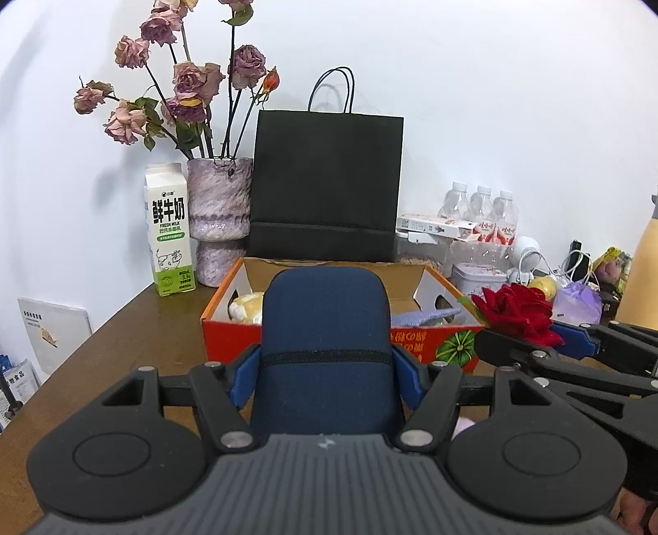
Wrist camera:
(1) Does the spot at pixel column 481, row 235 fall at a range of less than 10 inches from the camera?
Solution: No
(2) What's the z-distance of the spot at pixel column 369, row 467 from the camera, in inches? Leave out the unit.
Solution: 2.0
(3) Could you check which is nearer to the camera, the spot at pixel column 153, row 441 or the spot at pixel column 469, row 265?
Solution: spot at pixel column 153, row 441
